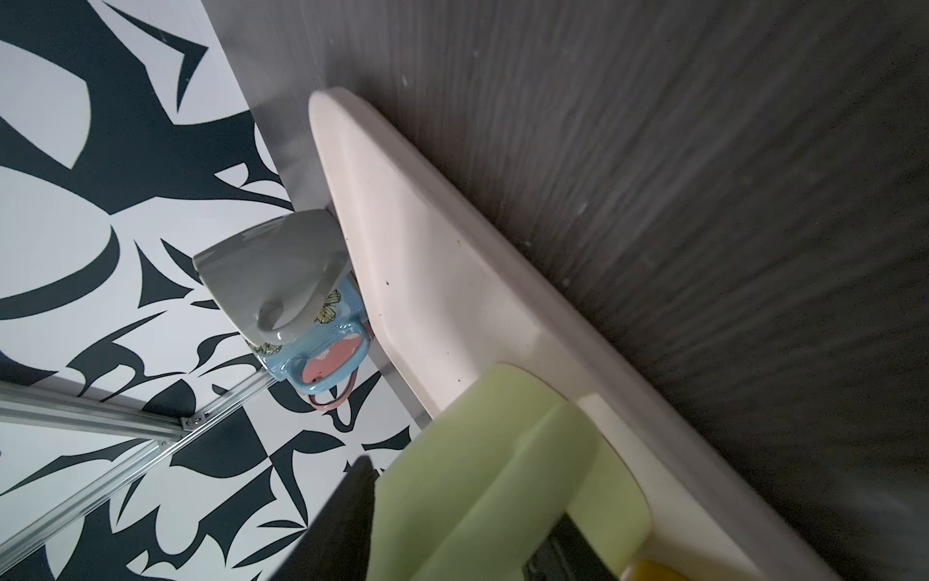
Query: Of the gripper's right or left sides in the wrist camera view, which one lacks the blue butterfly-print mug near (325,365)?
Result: right
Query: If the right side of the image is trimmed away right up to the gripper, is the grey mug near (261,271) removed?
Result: no
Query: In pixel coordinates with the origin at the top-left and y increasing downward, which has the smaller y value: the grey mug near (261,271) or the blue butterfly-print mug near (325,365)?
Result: the grey mug
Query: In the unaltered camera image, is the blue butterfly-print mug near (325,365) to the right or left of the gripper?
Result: left
